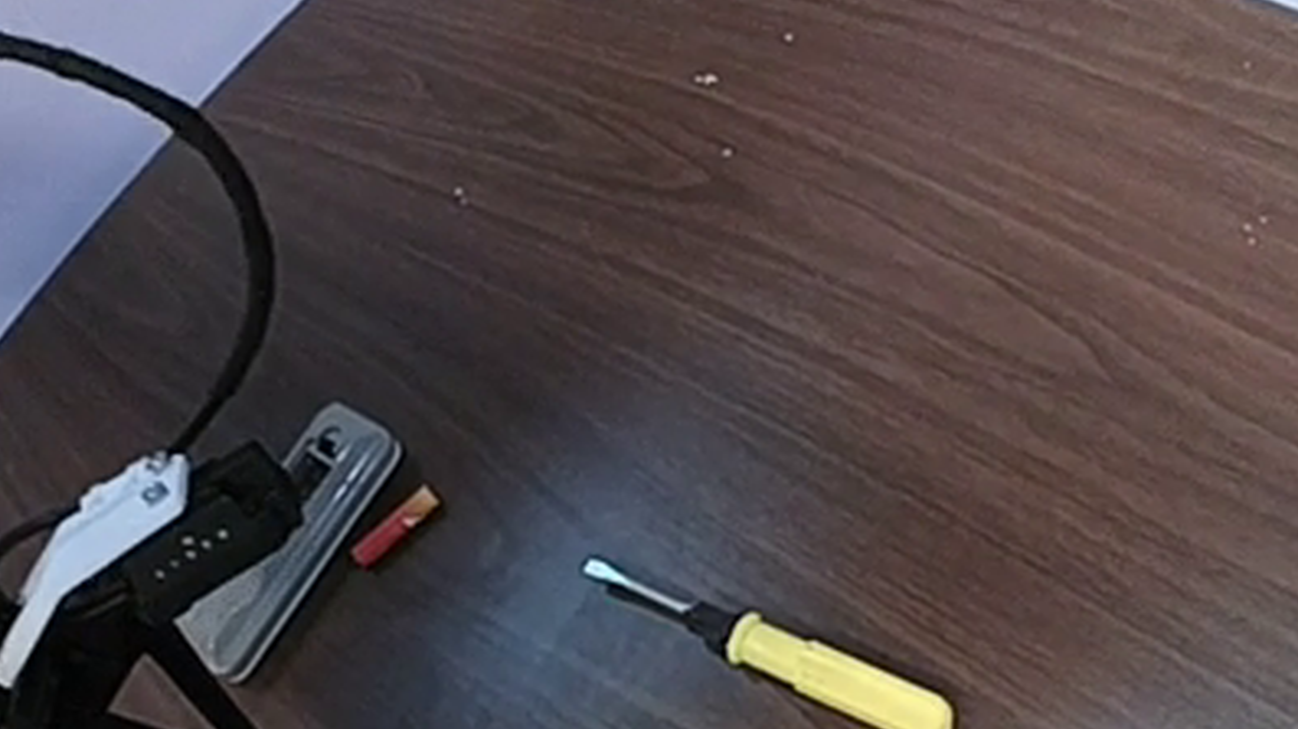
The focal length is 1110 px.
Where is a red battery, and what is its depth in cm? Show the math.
Pixel: (393, 524)
Opposite edges: (355, 565), (435, 493)
Apparent size = √((435 - 355)² + (565 - 493)²) = 108 px
Real size ≈ 4.6 cm
Distance from the camera = focal length · real size / apparent size = 1110 · 4.6 / 108 = 47.3 cm
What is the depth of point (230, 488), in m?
0.28
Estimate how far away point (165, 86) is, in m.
0.73
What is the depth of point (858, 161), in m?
0.48
